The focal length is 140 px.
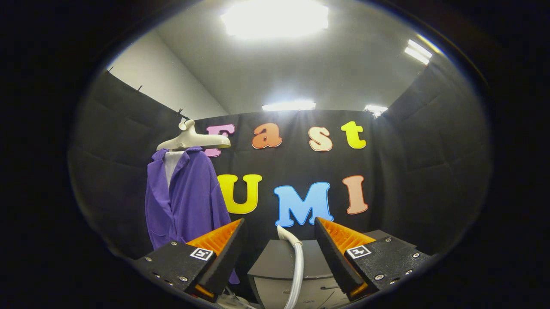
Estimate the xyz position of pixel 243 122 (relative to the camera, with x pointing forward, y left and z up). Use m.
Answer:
(1.104, 0.299, 0.352)

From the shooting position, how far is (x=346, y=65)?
1.522 m

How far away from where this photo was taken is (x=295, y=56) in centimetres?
150.1

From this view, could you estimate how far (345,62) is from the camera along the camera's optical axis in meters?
1.459

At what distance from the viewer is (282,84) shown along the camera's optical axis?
2.217m

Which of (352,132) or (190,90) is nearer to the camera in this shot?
(352,132)

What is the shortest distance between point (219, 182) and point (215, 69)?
6.967ft

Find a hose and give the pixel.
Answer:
[296, 266]

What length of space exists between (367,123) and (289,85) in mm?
1830

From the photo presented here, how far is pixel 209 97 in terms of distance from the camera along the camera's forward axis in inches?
89.10

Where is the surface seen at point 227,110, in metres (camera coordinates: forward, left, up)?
(3.027, 1.237, 1.373)

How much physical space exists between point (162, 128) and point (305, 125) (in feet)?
4.189

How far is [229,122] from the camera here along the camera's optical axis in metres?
1.123

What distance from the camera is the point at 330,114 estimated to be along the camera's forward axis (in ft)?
3.434

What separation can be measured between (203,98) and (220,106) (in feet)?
2.326

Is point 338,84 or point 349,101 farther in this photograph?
point 349,101

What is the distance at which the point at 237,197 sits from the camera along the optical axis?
85.3 cm

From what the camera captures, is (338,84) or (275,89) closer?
(338,84)
